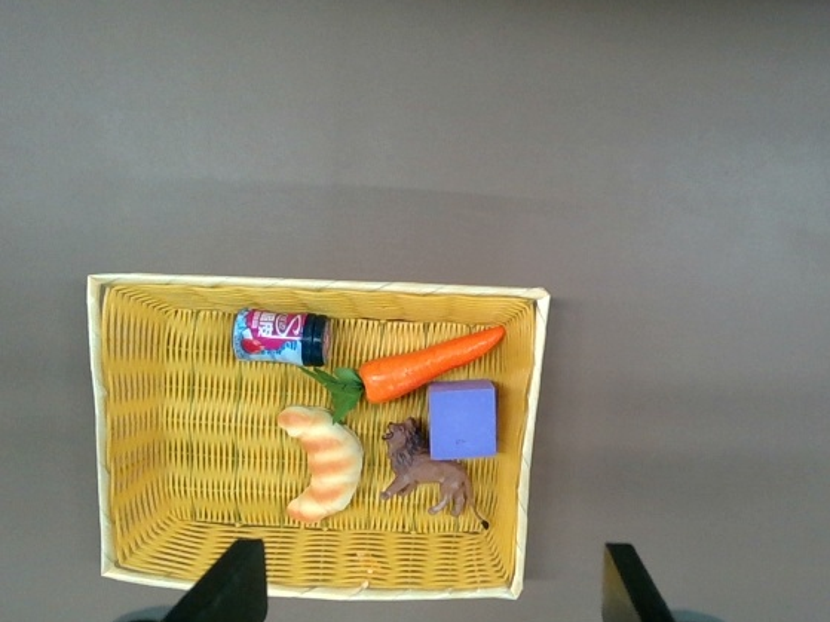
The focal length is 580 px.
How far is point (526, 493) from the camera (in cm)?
51.2
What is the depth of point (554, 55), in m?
0.521
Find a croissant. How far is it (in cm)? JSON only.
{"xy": [334, 449], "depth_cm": 53.5}
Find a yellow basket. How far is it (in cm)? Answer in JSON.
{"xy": [202, 471], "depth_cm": 56.4}
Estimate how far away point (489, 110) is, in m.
0.526
